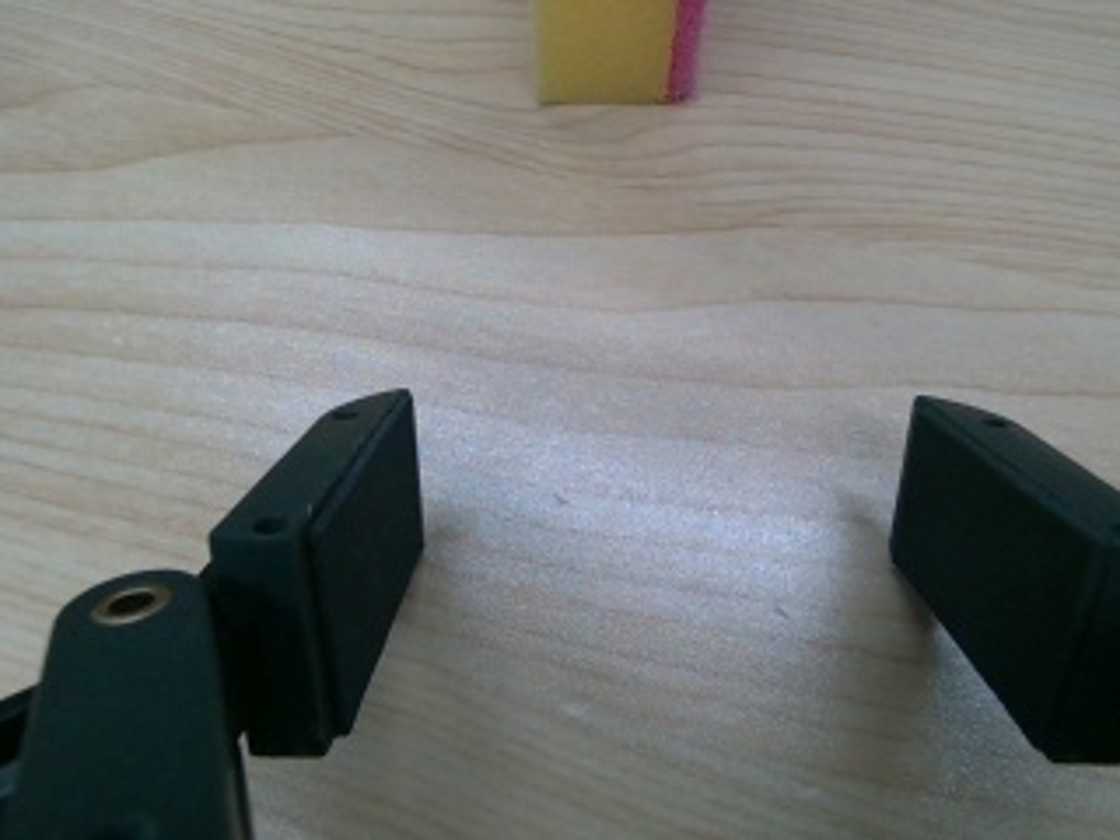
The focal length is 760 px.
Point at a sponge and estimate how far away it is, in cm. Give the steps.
Pixel: (617, 43)
Edges: (537, 52), (694, 52)
Size in the image = 694 - 537 = 157 px
Physical size ≈ 2.9 cm
Depth = focal length · physical size / size in the image = 760 · 2.9 / 157 = 14.0 cm
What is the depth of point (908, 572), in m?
0.102
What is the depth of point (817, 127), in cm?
14.7
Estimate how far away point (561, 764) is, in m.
0.094
